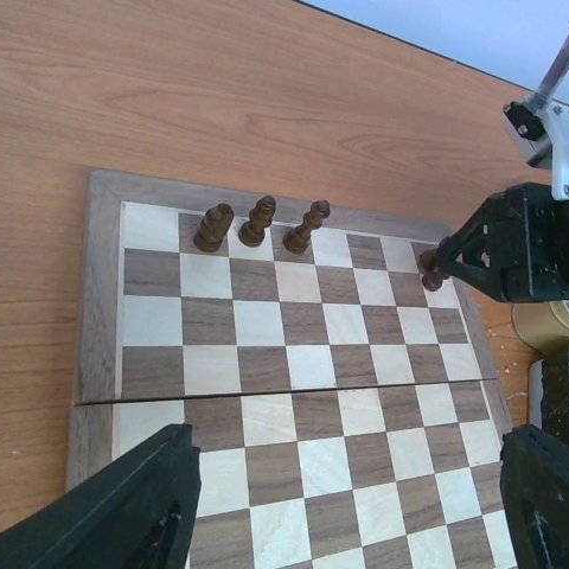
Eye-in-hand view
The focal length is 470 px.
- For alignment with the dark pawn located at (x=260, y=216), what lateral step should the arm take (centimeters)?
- 5.6 centimeters left.
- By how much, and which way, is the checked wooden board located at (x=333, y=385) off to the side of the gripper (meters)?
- 0.010 meters left.
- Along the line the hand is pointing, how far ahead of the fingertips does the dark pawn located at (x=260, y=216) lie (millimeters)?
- 204 millimeters.
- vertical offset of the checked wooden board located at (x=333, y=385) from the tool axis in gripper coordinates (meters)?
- 0.107 meters down.
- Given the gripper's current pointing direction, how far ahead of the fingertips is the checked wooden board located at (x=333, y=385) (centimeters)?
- 16.6 centimeters.
